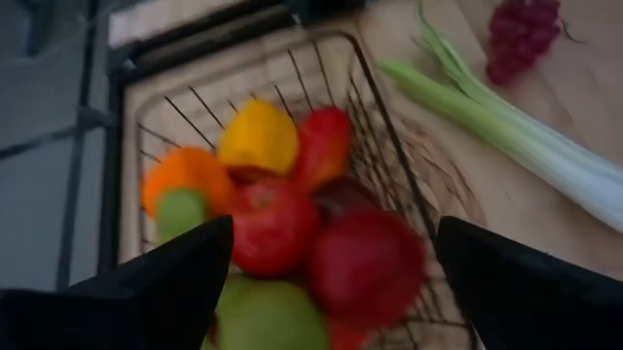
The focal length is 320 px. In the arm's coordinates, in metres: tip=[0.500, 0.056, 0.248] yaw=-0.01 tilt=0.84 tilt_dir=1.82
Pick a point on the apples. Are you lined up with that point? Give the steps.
Apples: at (365, 264)
Where the gripper would land if it went straight down: (372, 273)
Offset right in the picture ≈ -0.004 m
Offset up in the picture ≈ 0.004 m
Picture right, in the arm's axes = (cos(yaw), sin(yaw)) = (cos(-0.01), sin(-0.01)) = (1.000, -0.010)
Picture up, in the arm's axes = (-sin(yaw), cos(yaw)) = (0.010, 1.000)
Move = offset right × picture right + offset up × picture up = -0.004 × (1.000, -0.010) + 0.004 × (0.010, 1.000) = (-0.004, 0.004) m
Goal = tip + move = (0.500, 0.056) + (-0.004, 0.004) = (0.496, 0.060) m
Distance to move = √((-0.004)² + 0.004²) = 0.006 m
Lined up (within 0.02 m)? 0.006 < 0.02, so yes
